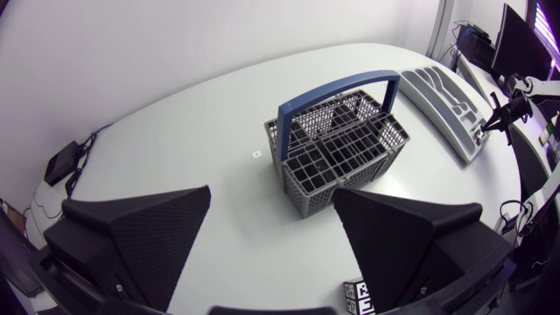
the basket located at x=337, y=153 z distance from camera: 28 centimetres.
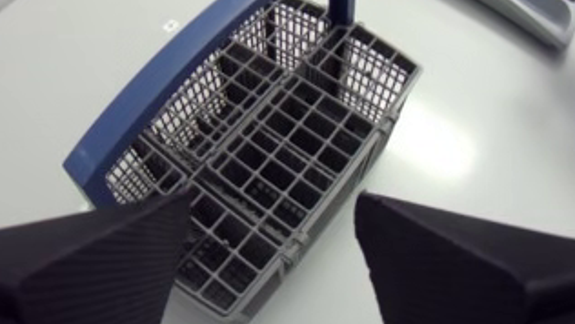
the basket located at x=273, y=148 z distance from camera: 26 centimetres.
